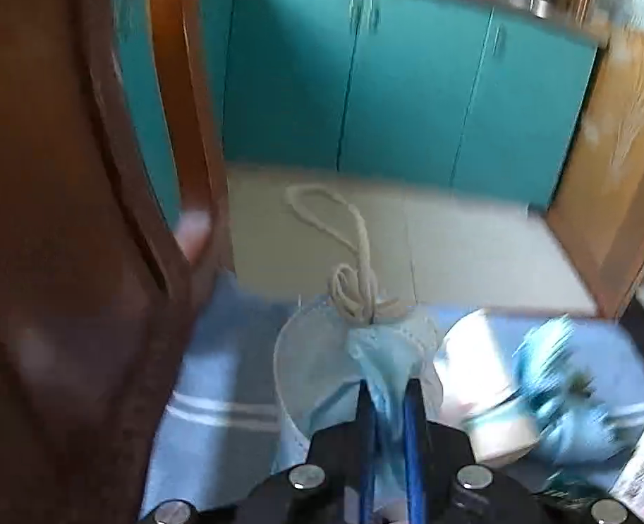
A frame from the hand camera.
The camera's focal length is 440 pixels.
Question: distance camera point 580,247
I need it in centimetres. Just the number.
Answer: 130.7

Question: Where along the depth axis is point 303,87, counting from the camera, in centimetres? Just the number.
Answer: 138.5

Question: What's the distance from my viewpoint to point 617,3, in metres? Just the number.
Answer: 1.087

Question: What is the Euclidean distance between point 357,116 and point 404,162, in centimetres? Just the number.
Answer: 23.9

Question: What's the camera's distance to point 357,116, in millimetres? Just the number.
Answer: 1428

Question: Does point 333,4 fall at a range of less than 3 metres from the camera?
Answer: Yes.

